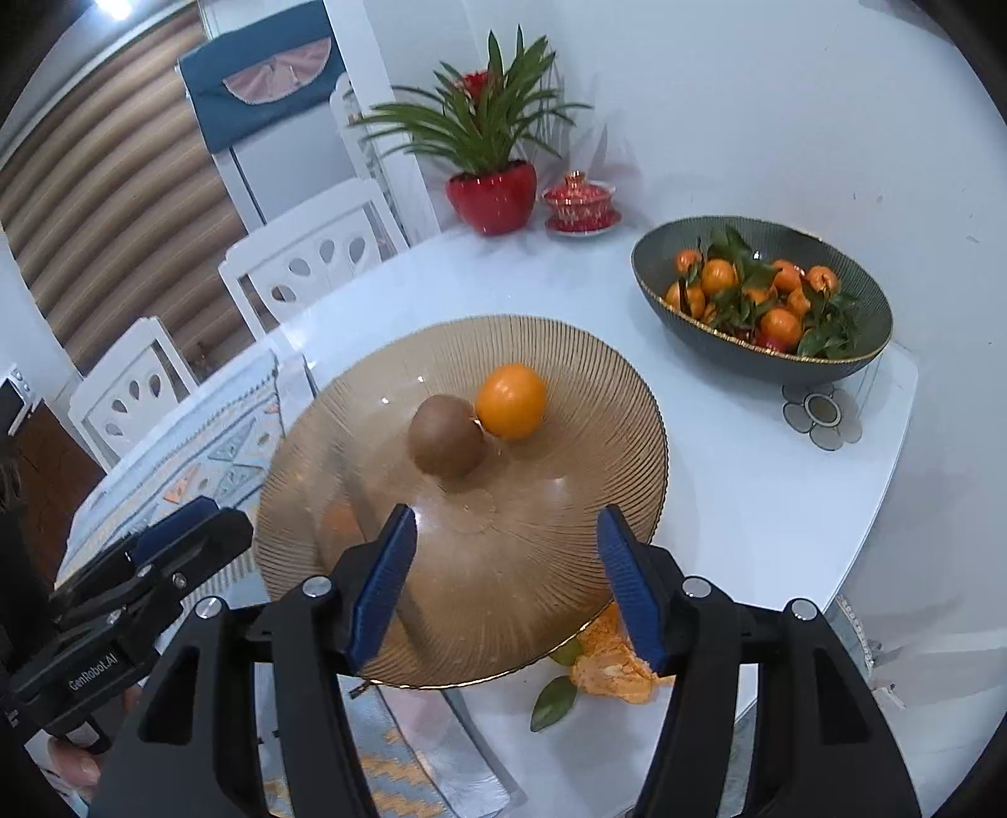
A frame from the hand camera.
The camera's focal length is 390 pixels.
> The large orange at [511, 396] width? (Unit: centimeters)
roughly 4.7 cm
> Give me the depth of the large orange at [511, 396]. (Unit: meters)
Around 0.257 m.
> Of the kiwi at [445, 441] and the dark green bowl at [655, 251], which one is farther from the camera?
The more distant is the dark green bowl.
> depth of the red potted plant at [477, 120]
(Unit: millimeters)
About 461 mm from the camera.
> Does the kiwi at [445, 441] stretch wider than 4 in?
no
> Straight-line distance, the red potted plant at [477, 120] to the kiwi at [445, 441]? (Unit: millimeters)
About 504 mm apart.
